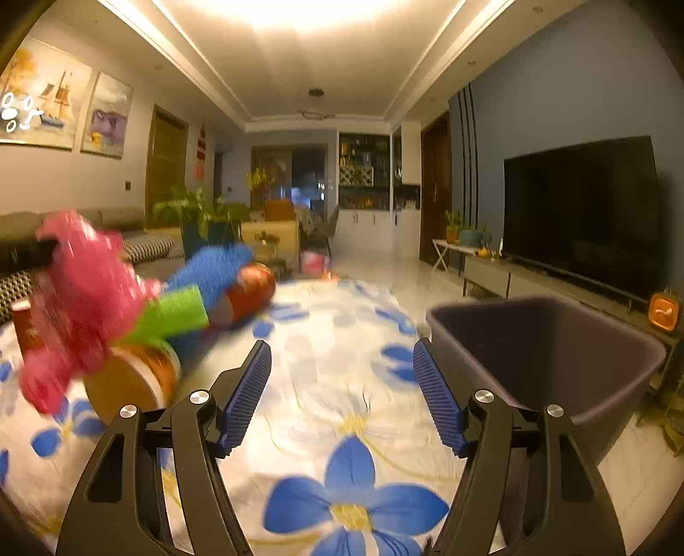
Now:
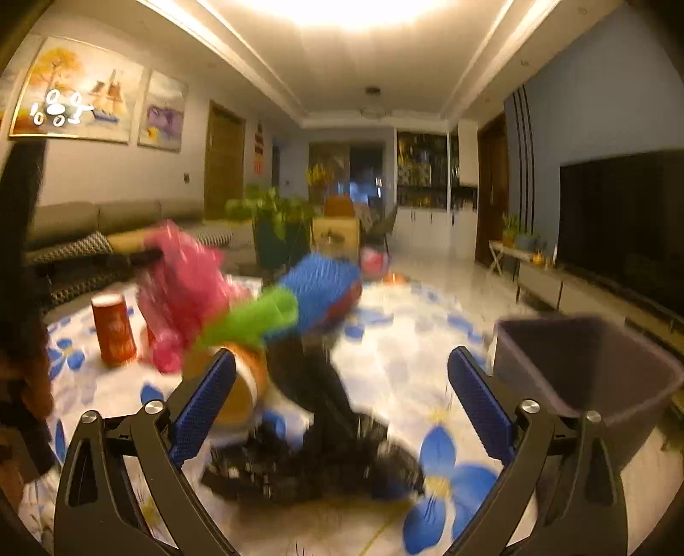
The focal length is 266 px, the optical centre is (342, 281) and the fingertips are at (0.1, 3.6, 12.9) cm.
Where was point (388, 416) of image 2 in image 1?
[288, 426]
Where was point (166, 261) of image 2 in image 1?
[57, 255]
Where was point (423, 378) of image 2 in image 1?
[337, 378]
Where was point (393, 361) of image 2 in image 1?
[301, 360]
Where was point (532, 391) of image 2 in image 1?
[478, 382]
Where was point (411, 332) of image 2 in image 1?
[328, 327]
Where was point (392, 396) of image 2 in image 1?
[295, 401]
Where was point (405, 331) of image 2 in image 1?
[321, 326]
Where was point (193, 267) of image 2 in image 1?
[87, 259]
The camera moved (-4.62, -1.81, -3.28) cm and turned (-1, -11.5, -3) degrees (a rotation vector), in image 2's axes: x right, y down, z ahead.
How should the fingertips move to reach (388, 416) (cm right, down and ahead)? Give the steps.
Same point in image 1: (288, 426)
Lens distortion: too large to triangulate
Depth ≈ 18.7 cm
Right of the camera ≈ 3.7 cm
Down from the camera ≈ 10.6 cm
From the fingertips = (right, down, depth) − fingertips = (3.7, 10.6, 18.7) − (0.1, 3.6, 12.9) = (3.6, 7.0, 5.8) cm
Between the fingers? no
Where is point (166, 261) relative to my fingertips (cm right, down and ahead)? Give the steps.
Same point in image 1: (57, 255)
Lens distortion: too large to triangulate
Depth ≈ 17.9 cm
Right of the camera ≈ -14.2 cm
Down from the camera ≈ -1.5 cm
From the fingertips = (right, down, depth) − fingertips = (-14.2, -1.5, 17.9) − (0.1, 3.6, 12.9) = (-14.3, -5.1, 5.0) cm
Between the fingers? no
